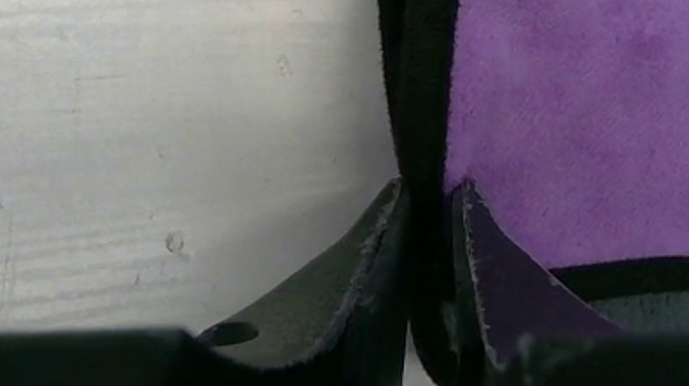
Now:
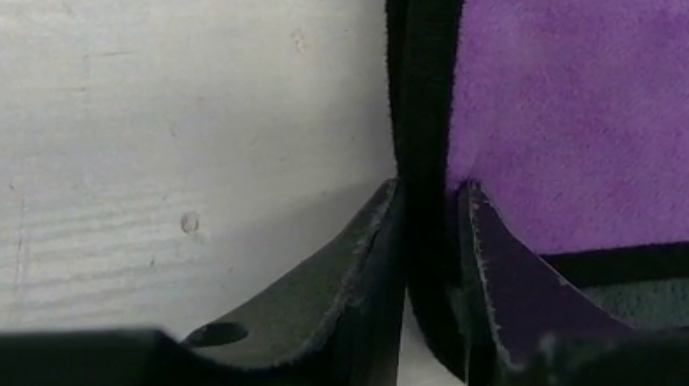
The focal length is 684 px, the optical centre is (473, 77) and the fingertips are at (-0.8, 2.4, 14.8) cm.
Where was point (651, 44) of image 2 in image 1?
[628, 63]
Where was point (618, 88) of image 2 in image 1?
[598, 105]
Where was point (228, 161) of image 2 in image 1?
[213, 181]
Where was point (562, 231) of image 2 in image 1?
[548, 246]
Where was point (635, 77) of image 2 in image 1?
[614, 96]
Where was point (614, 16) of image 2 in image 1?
[594, 34]
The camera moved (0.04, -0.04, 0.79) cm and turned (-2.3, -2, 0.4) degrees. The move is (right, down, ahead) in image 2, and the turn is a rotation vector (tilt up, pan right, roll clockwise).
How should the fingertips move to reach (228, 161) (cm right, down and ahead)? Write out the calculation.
Match in image 1: (213, 181)
Lens distortion: small
With the camera's turn undone = (213, 181) rotated by (2.3, 2, -0.4) degrees = (242, 154)
Shift in x = 242 - 228 = 14 px
Pixels from centre = 242 - 473 = -231 px
Depth = (focal length · move right - pixels from centre · move ahead) / shift = (684 · 0.04 - (-231) · 0.79) / 14 = (27.36 - (-182.49)) / 14 = 209.85 / 14 = 15.0 cm
Right of the camera = (x - centre x) · depth / focal length = (228 - 473) · 15.0 / 684 = -5.4 cm
Down from the camera = (y - centre y) · depth / focal length = (161 - 77) · 15.0 / 684 = 1.8 cm
Offset = (right, down, depth) - fingertips = (-5.4, 1.8, 15.0) - (-0.8, 2.4, 14.8) = (-4.6, -0.6, 0.2) cm
If I closed now, would that point be between the fingertips? maybe
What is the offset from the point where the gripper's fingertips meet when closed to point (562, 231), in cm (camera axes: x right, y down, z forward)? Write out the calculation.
Match in image 1: (548, 246)
Lens distortion: too large to triangulate
Estimated depth ≈ 16.4 cm
Right of the camera = (x - centre x) · depth / focal length = (562 - 473) · 16.4 / 684 = 2.1 cm
Down from the camera = (y - centre y) · depth / focal length = (231 - 77) · 16.4 / 684 = 3.7 cm
Offset = (right, down, depth) - fingertips = (2.1, 3.7, 16.4) - (-0.8, 2.4, 14.8) = (2.9, 1.3, 1.6) cm
If I closed now, would that point be between the fingertips? no
